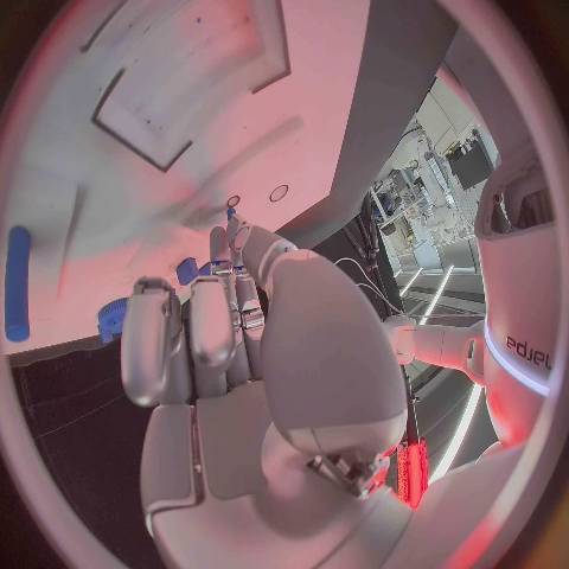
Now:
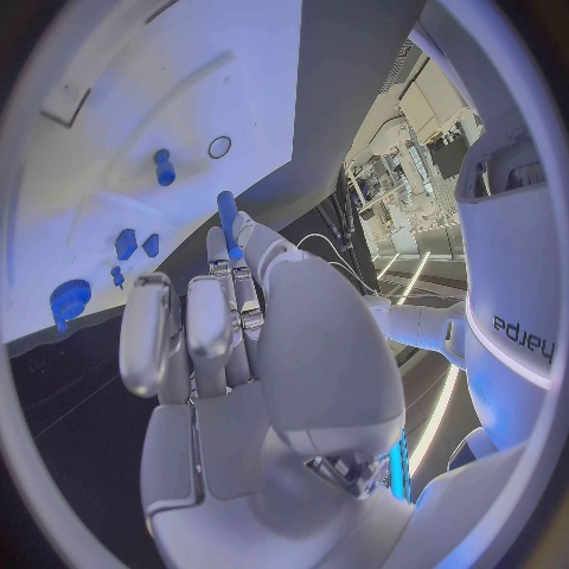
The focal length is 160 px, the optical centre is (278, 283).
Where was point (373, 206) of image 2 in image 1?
[395, 221]
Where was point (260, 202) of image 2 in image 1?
[298, 228]
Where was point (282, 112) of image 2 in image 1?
[329, 159]
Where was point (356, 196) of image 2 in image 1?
[377, 211]
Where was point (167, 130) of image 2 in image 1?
[241, 179]
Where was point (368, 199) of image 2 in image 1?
[389, 214]
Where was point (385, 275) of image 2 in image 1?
[408, 292]
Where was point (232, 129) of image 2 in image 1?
[291, 179]
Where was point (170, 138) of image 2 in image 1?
[242, 187]
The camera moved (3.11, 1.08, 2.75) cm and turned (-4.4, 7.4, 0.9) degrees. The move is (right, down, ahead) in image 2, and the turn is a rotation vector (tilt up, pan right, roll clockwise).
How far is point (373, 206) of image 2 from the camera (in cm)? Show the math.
Match in image 1: (395, 221)
Lens distortion: too large to triangulate
Estimated depth ≈ 270.9 cm
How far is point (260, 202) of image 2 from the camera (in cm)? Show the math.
Match in image 1: (298, 228)
Lens distortion: too large to triangulate
Estimated depth ≈ 28.8 cm
